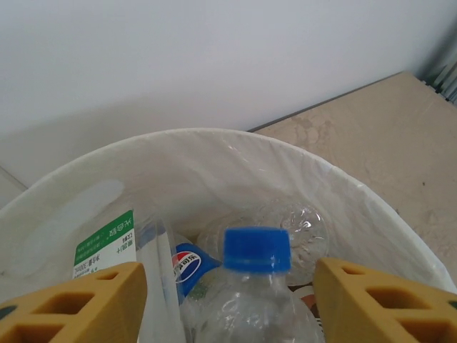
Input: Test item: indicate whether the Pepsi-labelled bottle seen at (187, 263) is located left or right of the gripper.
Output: left
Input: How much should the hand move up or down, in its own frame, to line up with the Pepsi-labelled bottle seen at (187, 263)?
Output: 73 mm down
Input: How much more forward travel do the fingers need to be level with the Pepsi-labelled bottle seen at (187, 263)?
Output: roughly 77 mm
